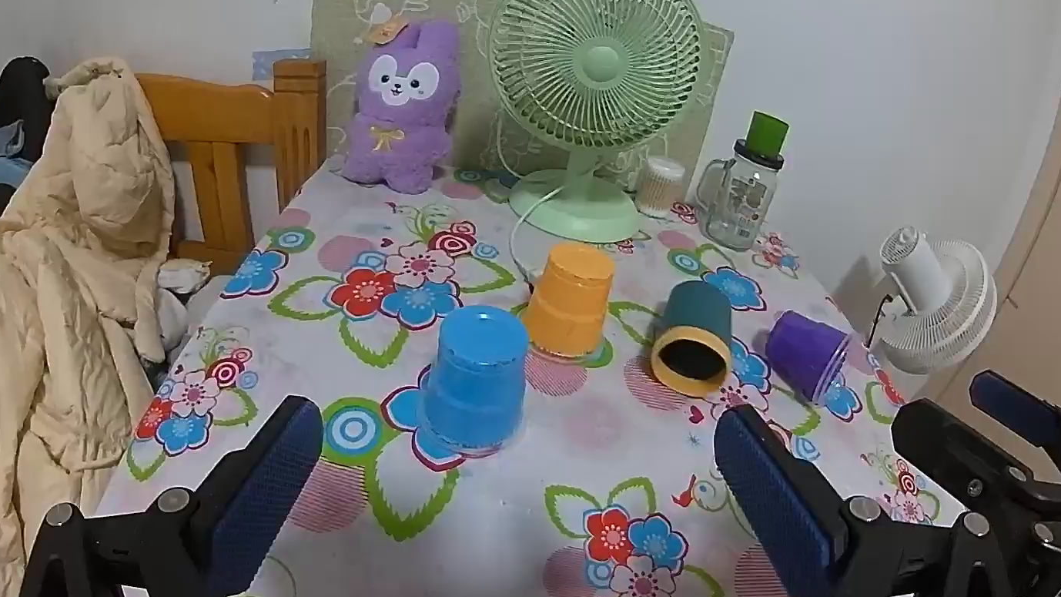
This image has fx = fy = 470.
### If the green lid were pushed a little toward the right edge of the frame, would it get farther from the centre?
yes

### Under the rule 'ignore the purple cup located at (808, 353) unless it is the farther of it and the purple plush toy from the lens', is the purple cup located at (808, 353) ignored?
yes

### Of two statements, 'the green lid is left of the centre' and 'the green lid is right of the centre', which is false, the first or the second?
the first

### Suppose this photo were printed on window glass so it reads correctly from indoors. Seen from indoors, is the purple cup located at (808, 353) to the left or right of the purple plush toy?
right

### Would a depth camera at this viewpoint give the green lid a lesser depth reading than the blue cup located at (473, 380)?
no

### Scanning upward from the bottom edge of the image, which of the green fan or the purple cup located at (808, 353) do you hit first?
the purple cup

